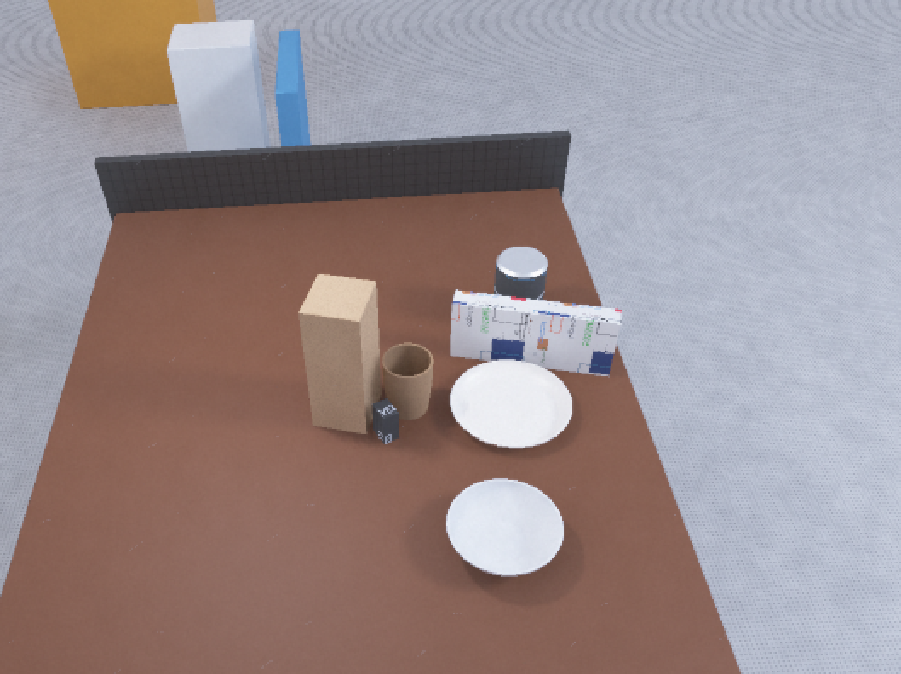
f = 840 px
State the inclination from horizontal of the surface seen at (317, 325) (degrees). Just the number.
90

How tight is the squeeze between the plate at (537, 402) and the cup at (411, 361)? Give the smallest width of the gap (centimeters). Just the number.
2.8

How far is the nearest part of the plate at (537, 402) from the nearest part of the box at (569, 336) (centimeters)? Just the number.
1.2

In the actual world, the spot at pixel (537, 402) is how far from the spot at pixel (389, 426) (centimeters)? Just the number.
21.6

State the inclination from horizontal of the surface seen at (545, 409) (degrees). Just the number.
0

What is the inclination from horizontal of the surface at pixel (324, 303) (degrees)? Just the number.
0

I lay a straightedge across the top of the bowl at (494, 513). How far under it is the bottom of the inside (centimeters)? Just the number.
3.1

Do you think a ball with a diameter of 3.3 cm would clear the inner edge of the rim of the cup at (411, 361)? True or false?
True.

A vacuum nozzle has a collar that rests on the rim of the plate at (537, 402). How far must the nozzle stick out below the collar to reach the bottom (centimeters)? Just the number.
1.6

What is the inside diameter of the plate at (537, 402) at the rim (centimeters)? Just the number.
16.1

